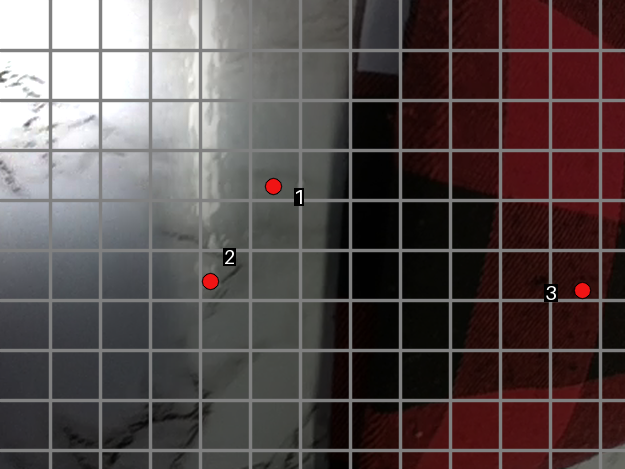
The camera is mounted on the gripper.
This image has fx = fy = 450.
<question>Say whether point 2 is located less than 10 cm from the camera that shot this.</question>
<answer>yep</answer>
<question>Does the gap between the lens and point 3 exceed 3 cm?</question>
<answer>yep</answer>
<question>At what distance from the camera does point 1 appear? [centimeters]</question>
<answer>8 cm</answer>
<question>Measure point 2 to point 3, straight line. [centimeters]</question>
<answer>8 cm</answer>
